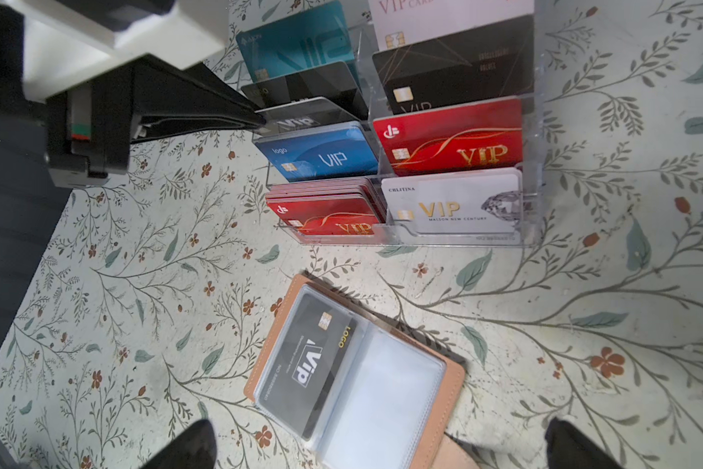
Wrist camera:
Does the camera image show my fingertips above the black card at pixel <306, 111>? No.
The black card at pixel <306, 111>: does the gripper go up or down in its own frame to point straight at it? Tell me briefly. It's up in the gripper's frame.
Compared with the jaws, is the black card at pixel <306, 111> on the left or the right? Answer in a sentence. For alignment with the black card at pixel <306, 111>, the direction of travel is left.
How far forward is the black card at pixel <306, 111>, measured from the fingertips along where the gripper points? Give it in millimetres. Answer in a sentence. The along-axis distance from the fingertips to the black card at pixel <306, 111> works out to 171 millimetres.
